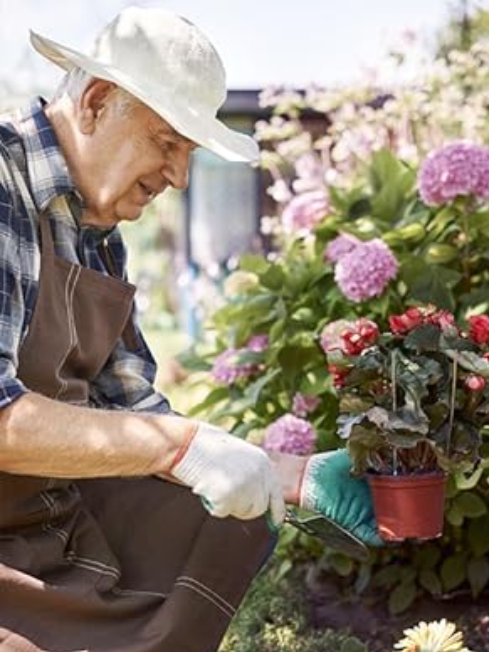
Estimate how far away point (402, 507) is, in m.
2.23
